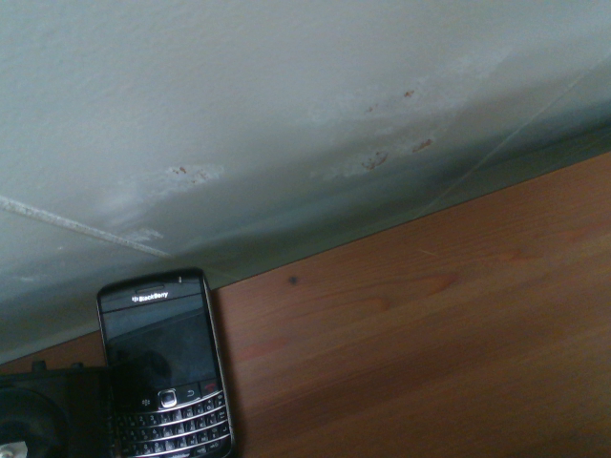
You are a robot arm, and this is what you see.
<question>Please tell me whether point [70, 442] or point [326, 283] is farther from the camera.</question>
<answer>Point [326, 283] is deeper.</answer>
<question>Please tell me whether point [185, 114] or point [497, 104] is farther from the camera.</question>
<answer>Point [497, 104] is deeper.</answer>
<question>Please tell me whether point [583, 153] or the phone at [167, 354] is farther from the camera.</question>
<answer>Point [583, 153] is deeper.</answer>
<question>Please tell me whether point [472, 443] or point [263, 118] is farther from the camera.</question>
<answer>Point [472, 443] is deeper.</answer>
